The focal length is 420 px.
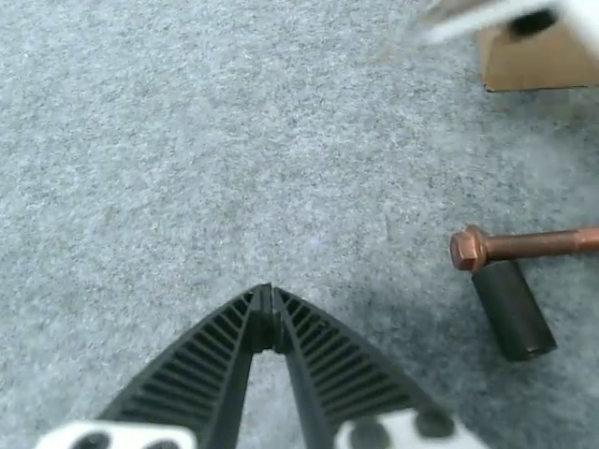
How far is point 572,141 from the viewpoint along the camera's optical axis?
0.200 meters

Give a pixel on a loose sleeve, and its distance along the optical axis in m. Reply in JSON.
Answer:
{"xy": [511, 310], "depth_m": 0.154}

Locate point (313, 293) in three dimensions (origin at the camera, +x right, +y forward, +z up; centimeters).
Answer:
(0.7, 18.9, -3.1)

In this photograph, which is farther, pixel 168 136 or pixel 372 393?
pixel 168 136

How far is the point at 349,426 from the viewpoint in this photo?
0.077m

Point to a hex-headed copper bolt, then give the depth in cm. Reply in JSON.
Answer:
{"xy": [524, 245], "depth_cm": 17.0}

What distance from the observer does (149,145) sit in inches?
10.13

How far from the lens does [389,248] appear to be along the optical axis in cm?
19.2

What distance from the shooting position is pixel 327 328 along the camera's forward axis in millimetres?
108

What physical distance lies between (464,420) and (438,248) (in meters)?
0.069

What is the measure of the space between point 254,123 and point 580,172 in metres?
0.167

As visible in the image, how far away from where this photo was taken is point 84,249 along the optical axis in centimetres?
22.8

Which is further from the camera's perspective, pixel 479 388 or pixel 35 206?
pixel 35 206

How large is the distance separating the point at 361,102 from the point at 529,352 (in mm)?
153

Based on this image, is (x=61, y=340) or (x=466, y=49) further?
(x=466, y=49)

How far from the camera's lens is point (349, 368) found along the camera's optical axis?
92 millimetres

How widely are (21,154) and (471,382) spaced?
29.4 centimetres

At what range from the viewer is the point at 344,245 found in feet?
0.648

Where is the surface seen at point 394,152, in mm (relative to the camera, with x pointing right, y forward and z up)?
(50, 218, 38)
